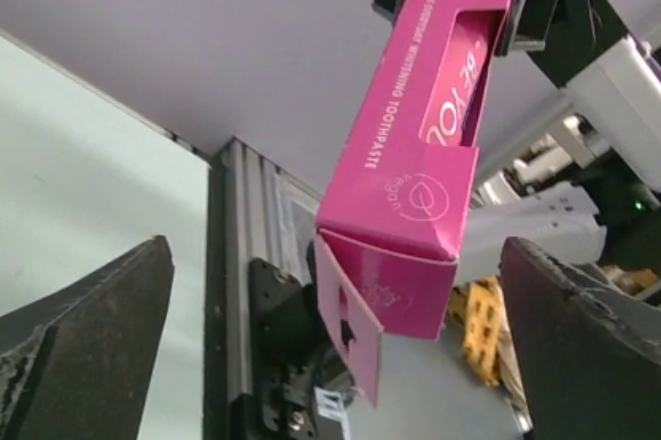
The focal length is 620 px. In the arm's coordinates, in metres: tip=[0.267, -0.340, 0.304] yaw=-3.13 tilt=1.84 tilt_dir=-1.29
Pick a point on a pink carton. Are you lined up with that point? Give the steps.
Pink carton: at (393, 212)
Going straight down, the gripper lands at: (333, 251)
Gap right in the picture ≈ -0.001 m
Gap up in the picture ≈ -0.008 m (as if seen from straight overhead; perspective puts the point's pixel above the landing spot)
Picture right, in the arm's axes = (cos(yaw), sin(yaw)) = (cos(-3.13), sin(-3.13)) = (-1.000, -0.012)
Picture up, in the arm's axes = (-sin(yaw), cos(yaw)) = (0.012, -1.000)
Move = gap right × picture right + gap up × picture up = -0.001 × (-1.000, -0.012) + (-0.008) × (0.012, -1.000) = (0.001, 0.008) m
Goal = tip + move = (0.267, -0.340) + (0.001, 0.008) = (0.268, -0.332) m
Distance to move = √(0.001² + 0.008²) = 0.008 m
Lined up (within 0.02 m)? 0.008 < 0.02, so yes
